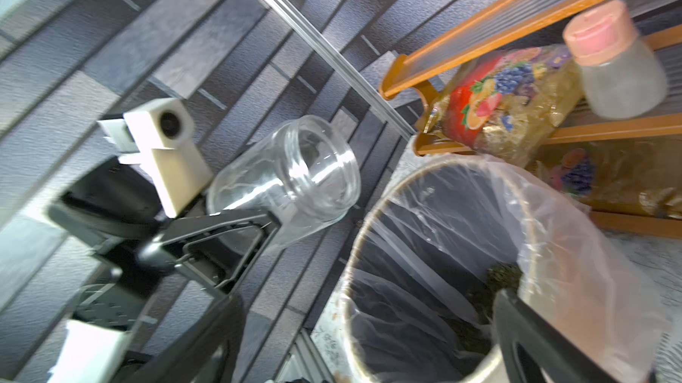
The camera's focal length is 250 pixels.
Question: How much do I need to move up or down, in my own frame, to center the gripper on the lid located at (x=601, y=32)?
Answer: About 8.3cm up.

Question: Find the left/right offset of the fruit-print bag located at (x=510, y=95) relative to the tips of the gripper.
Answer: 20.6cm to the right or so.

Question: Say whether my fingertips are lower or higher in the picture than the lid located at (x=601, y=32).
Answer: The fingertips are lower in the picture.

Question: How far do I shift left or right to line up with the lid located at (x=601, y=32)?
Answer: Estimate: 22.0cm to the right.

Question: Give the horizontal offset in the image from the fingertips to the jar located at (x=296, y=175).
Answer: For the jar located at (x=296, y=175): 4.7cm to the left.

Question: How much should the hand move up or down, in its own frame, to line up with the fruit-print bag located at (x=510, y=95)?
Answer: Should be 0.3cm up.

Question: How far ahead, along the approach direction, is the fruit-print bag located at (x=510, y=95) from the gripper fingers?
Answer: 31.0cm more.

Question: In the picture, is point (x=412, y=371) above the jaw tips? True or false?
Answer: False.

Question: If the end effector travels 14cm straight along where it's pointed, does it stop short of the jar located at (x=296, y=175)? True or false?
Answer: false

